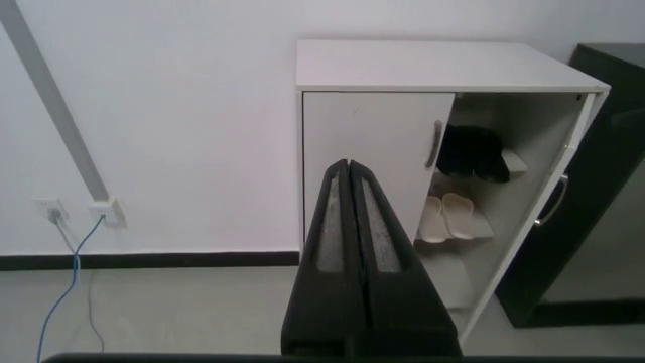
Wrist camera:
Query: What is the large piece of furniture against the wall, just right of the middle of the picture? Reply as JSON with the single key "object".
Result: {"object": "white shoe cabinet"}
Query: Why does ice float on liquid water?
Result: Ice floats because it is less dense than liquid water.
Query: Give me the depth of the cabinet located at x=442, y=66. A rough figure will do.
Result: around 528 mm
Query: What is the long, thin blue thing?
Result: It is a cable running from the wall down to the floor.
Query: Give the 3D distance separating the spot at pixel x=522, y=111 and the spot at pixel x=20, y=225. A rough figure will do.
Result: around 1284 mm
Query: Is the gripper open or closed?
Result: It is closed.
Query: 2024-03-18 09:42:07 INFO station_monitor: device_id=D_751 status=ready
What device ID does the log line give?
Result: D_751
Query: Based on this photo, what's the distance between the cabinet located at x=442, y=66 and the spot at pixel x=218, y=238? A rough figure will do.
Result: around 751 mm
